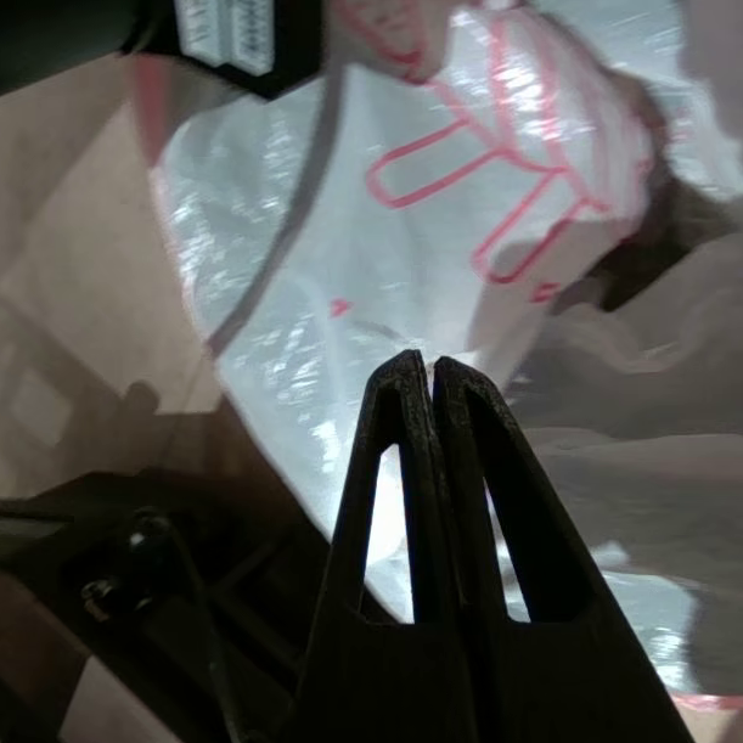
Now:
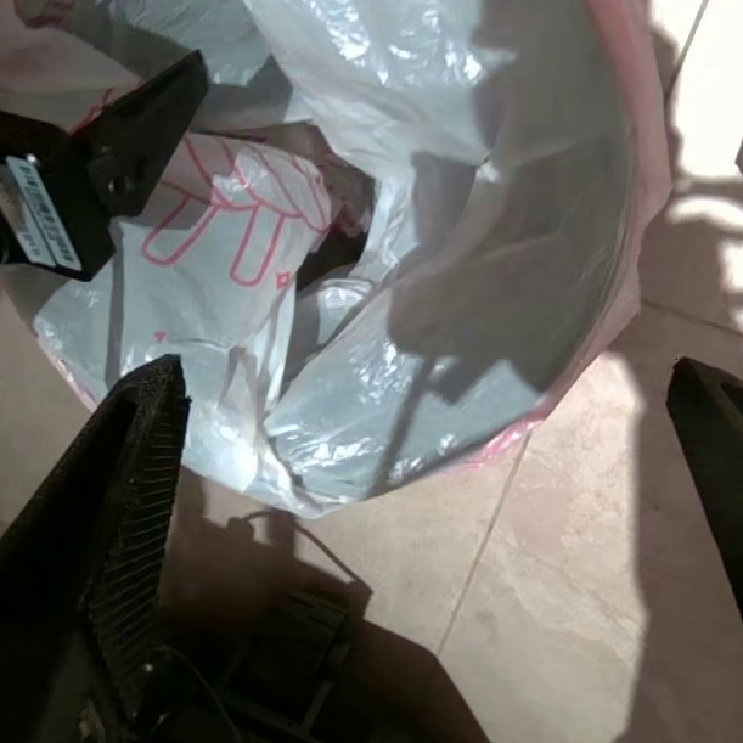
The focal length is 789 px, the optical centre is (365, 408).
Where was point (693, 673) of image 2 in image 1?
out of view
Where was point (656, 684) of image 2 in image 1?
out of view
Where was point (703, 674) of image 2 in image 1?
out of view
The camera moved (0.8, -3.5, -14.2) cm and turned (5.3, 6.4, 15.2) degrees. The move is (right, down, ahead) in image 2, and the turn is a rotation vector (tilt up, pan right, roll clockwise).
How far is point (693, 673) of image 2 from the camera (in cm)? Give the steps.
Match in image 1: out of view, so can't triangulate
Depth ≈ 64.3 cm
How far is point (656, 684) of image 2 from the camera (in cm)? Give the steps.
Match in image 1: out of view, so can't triangulate
Depth ≈ 65.7 cm
